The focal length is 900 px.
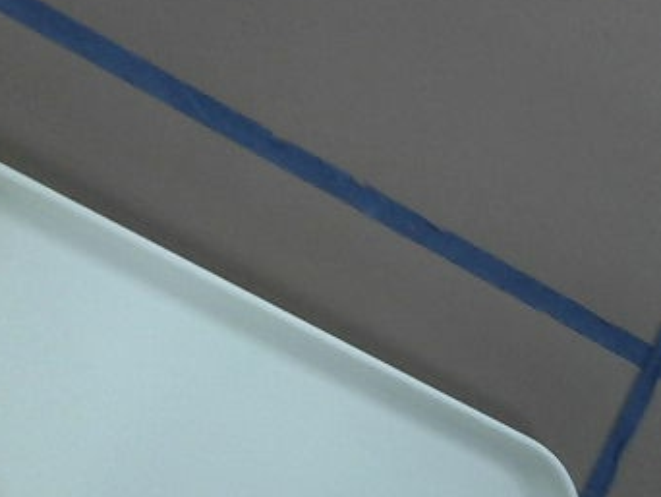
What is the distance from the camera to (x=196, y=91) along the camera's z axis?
1.035 ft

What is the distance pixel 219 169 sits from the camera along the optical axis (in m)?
0.314

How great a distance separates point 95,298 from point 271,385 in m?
0.063

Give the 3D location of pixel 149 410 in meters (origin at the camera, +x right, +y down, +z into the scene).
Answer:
(-0.059, 0.053, 0.302)

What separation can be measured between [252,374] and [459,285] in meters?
0.079

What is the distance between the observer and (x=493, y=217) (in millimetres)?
326

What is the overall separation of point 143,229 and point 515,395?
14.2 cm

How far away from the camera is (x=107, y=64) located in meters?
0.312

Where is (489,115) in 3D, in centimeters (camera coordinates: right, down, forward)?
(5.9, -4.9, 33.0)

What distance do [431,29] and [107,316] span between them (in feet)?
0.497

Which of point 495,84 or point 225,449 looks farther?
point 495,84

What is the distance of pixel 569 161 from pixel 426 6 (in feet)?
0.255

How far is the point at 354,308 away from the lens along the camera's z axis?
31.6cm

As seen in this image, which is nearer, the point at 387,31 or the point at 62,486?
the point at 62,486

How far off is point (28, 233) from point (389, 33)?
0.459 ft

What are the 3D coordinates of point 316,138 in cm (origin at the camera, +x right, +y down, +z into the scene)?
(-0.5, -3.8, 32.0)

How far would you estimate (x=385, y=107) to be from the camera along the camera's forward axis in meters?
0.324

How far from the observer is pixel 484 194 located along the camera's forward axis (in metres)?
0.327

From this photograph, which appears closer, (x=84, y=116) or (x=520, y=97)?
(x=84, y=116)

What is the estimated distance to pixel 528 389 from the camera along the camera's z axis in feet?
1.058

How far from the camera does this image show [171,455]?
302 millimetres
